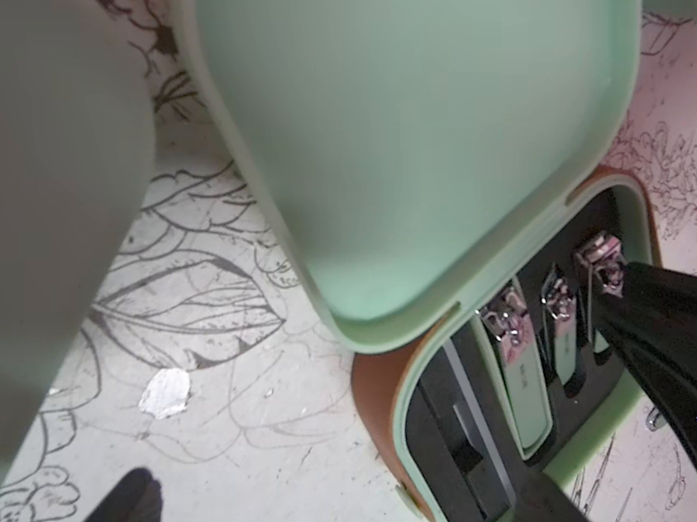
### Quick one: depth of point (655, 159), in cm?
20

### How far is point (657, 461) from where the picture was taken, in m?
0.30

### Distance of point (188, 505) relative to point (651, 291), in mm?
137

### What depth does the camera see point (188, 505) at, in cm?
15

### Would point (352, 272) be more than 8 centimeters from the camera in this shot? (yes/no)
yes

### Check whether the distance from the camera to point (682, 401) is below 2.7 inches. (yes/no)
no

